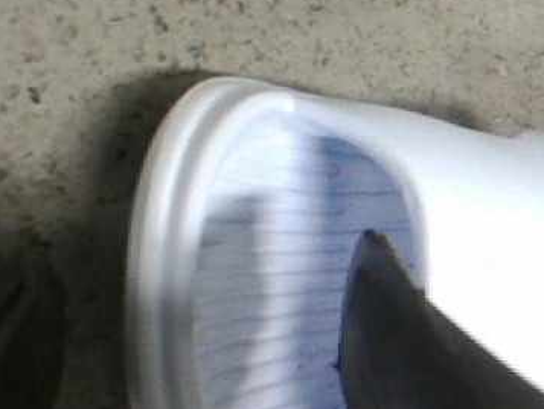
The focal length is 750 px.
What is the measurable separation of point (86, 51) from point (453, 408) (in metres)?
0.088

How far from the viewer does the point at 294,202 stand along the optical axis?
15.1 centimetres

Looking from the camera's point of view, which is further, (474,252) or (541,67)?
(541,67)

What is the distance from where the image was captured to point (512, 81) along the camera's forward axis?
25.0 centimetres

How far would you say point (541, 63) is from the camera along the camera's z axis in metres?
0.265

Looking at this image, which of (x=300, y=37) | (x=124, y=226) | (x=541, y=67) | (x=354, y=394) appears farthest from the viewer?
(x=541, y=67)

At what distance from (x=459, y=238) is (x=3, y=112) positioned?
0.282ft

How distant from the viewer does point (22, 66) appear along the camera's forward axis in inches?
4.92

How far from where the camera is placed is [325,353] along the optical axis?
0.520 feet

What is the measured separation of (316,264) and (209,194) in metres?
0.040

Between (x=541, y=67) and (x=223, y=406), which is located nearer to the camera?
(x=223, y=406)

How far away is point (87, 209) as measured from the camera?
0.441 feet

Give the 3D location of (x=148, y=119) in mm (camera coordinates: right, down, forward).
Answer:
(-24, -17, 144)

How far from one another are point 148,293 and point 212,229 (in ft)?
0.069

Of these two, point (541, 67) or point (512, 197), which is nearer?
point (512, 197)

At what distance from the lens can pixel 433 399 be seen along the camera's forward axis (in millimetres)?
89

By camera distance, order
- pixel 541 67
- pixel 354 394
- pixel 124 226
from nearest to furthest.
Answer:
pixel 354 394
pixel 124 226
pixel 541 67

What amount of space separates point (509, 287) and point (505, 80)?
0.114 metres

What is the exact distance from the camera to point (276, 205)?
0.148 m

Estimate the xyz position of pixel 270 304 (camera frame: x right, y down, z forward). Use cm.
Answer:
(0.0, 2.0, 15.0)

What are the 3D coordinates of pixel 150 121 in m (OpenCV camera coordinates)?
(-0.024, -0.016, 0.144)

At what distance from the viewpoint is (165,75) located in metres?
0.147

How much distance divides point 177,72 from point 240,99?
0.074ft
